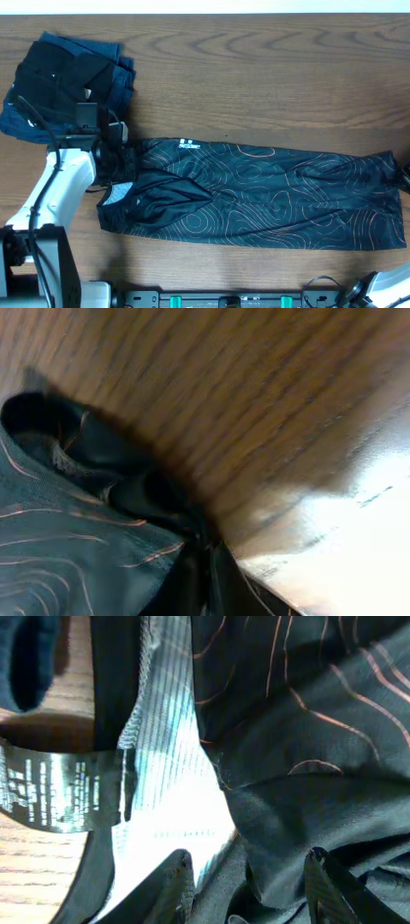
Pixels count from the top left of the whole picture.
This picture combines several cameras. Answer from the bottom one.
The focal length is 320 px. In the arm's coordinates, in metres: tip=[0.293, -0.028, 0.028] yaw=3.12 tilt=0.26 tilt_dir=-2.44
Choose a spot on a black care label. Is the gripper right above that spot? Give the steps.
Black care label: pixel (56, 786)
Going straight down, the gripper lands at: (228, 810)
Offset right in the picture ≈ -0.057 m
Offset up in the picture ≈ 0.019 m
Picture right, in the arm's axes = (cos(yaw), sin(yaw)) = (cos(3.12), sin(3.12)) = (-1.000, 0.022)
Picture up, in the arm's axes = (-sin(yaw), cos(yaw)) = (-0.022, -1.000)
Move = offset right · picture right + offset up · picture up = -0.057 · (-1.000, 0.022) + 0.019 · (-0.022, -1.000) = (0.057, -0.020) m
New position = tip + move = (0.293, -0.028) + (0.057, -0.020) = (0.350, -0.048) m
Distance to move = √(0.057² + (-0.020)²) = 0.060 m
Lined up (within 0.02 m)? 0.060 ≥ 0.02, so no
